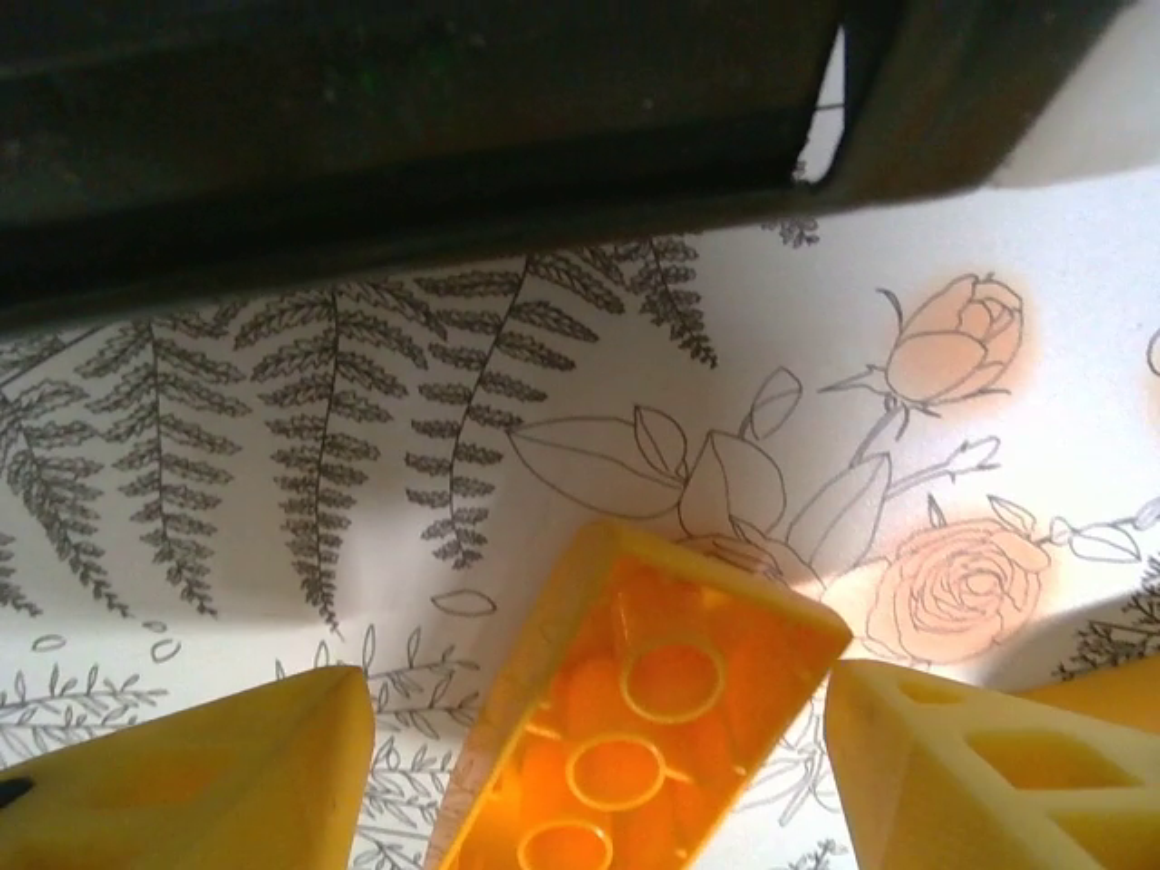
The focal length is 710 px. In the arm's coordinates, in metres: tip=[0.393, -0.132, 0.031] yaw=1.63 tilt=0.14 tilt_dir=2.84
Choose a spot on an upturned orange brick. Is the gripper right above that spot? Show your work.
Upturned orange brick: pixel (635, 727)
Spot straight below the gripper: (599, 694)
Offset right in the image: about 0.004 m
Offset up in the image: about 0.000 m
Image right, in the arm's axes = (cos(yaw), sin(yaw)) = (cos(1.63), sin(1.63)) = (-0.059, 0.998)
Image up, in the arm's axes = (-sin(yaw), cos(yaw)) = (-0.998, -0.059)
Move = offset right * image right + offset up * image up = 0.004 * (-0.059, 0.998) + 0.000 * (-0.998, -0.059) = (0.000, 0.004) m
Goal = tip + move = (0.393, -0.132) + (0.000, 0.004) = (0.393, -0.128) m
Distance to move = sqrt(0.000^2 + 0.004^2) = 0.004 m
Lined up (within 0.02 m)? 0.004 < 0.02, so yes
